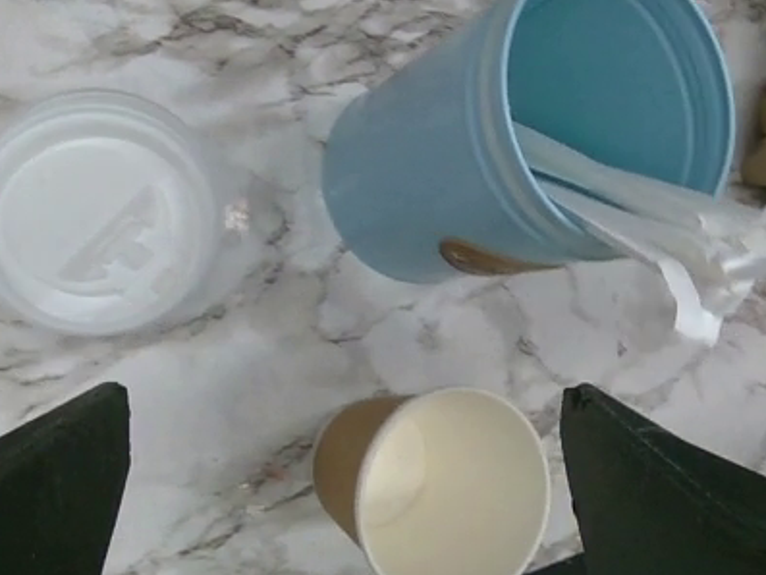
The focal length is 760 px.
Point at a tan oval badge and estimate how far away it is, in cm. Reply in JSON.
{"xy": [473, 259], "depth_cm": 30.9}
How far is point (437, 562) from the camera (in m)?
0.328
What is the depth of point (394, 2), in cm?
39.7
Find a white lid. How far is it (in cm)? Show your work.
Position in the image: (87, 209)
Endpoints: (90, 93), (90, 334)
Span in the image = 334 - 93 = 241 px
True span ≈ 9.2 cm
Depth = focal length × true span / span in the image = 760 × 9.2 / 241 = 29.0 cm
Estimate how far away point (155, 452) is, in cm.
33.8
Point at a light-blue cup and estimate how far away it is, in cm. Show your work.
Position in the image: (597, 54)
Endpoints: (350, 247), (711, 31)
Span in the image = √((711 - 350)² + (247 - 31)²) = 421 px
True span ≈ 18.1 cm
Depth = focal length × true span / span in the image = 760 × 18.1 / 421 = 32.7 cm
